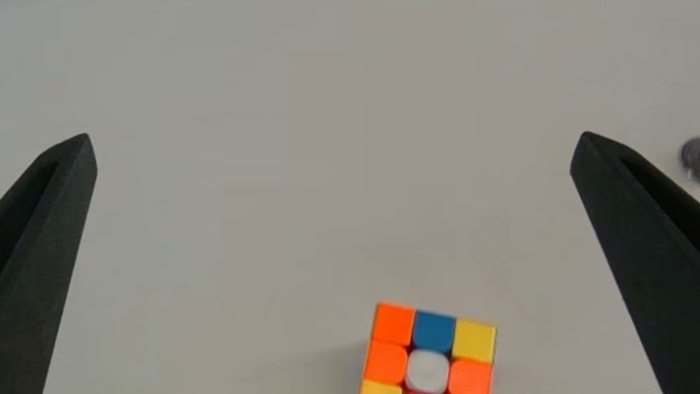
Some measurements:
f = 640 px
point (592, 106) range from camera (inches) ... 16.7
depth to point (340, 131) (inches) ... 16.7
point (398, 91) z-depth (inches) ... 17.2
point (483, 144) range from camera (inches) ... 16.3
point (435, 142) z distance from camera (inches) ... 16.4
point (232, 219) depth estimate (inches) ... 15.5
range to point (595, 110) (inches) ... 16.7
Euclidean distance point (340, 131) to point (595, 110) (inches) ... 6.5
